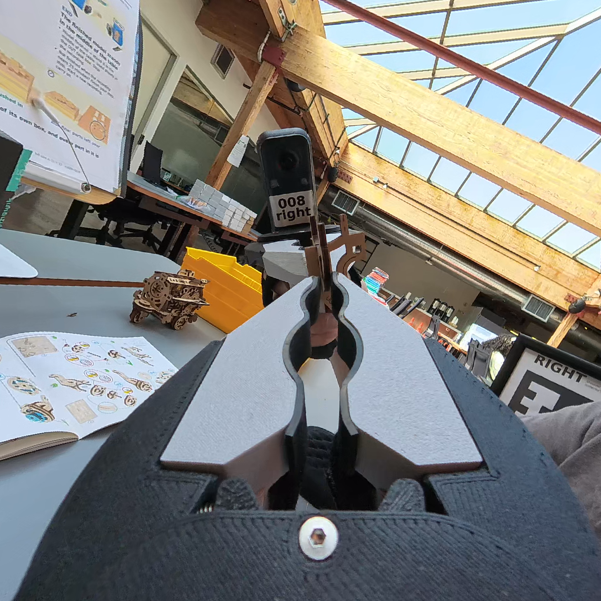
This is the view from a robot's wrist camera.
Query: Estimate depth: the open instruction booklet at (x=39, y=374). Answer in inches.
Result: 12.1
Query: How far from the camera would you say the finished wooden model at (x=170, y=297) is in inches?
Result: 19.2
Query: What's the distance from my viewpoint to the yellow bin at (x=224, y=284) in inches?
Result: 24.2
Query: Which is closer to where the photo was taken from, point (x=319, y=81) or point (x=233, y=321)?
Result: point (x=233, y=321)
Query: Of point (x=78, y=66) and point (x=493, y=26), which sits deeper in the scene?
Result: point (x=493, y=26)
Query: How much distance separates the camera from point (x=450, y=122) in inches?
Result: 161.7
